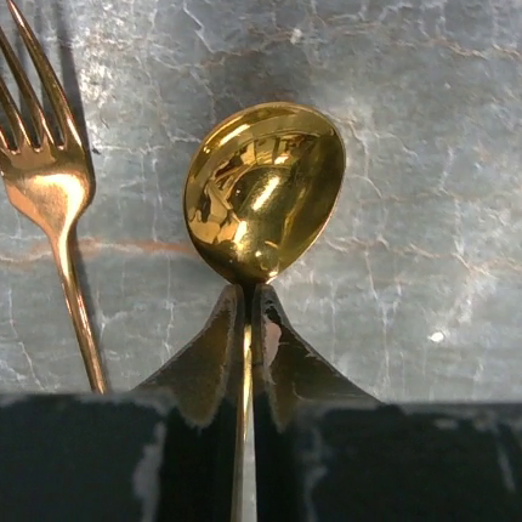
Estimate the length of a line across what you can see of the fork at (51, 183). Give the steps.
Actual size ≈ 2.5 cm
Endpoints: (11, 202), (91, 166)
Apparent size = √((91 − 11)² + (202 − 166)²) = 88 px
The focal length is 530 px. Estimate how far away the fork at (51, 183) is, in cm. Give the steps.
Depth = focal length × actual size ÷ apparent size = 530 × 2.5 ÷ 88 = 15.1 cm
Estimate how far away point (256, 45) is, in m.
0.132
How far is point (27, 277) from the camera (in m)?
0.153
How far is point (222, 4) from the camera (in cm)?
12.8
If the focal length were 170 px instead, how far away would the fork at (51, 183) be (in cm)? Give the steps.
Depth = focal length × actual size ÷ apparent size = 170 × 2.5 ÷ 88 = 4.8 cm
